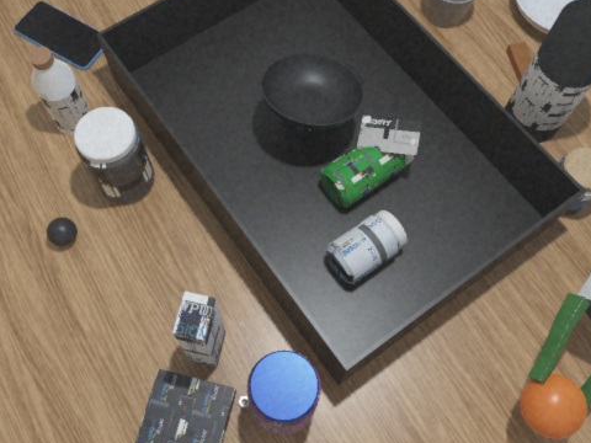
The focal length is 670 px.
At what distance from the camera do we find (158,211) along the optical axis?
1.00m

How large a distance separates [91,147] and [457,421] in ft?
1.98

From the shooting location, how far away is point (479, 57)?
43.85 inches

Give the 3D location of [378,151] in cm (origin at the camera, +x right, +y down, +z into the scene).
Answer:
(11.9, -10.0, 96.4)

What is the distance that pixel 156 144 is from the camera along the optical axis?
1040mm

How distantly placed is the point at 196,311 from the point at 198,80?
46.5 cm

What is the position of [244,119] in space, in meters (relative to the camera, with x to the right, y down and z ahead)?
(-0.081, -0.161, 1.056)

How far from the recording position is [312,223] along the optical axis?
99.3cm

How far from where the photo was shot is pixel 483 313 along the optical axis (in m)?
0.95

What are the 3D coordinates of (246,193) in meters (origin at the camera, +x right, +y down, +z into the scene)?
(-0.074, -0.042, 1.009)

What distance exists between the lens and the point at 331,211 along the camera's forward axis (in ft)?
3.28

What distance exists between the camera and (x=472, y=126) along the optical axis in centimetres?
102.2

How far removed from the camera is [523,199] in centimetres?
101.5

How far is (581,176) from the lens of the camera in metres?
0.93

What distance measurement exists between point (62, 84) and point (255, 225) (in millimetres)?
341
